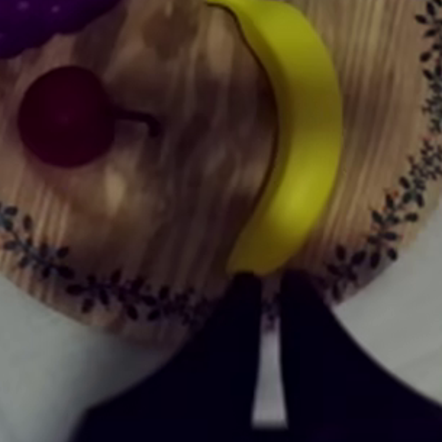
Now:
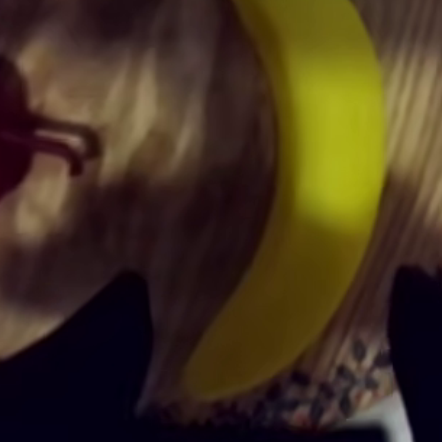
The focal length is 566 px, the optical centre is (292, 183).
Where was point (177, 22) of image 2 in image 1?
[207, 48]
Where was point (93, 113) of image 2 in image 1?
[155, 107]
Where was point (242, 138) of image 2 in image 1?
[252, 118]
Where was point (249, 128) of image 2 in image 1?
[256, 111]
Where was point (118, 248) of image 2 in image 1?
[175, 192]
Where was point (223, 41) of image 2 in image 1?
[236, 59]
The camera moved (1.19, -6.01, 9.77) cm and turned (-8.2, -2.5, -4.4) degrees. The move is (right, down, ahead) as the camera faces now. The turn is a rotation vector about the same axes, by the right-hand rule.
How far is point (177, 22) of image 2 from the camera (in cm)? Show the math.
Match in image 1: (207, 48)
Lens distortion: too large to triangulate
Depth by eye ≈ 17.5 cm
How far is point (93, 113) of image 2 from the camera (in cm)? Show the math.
Match in image 1: (155, 107)
Lens distortion: too large to triangulate
Depth by eye ≈ 17.3 cm
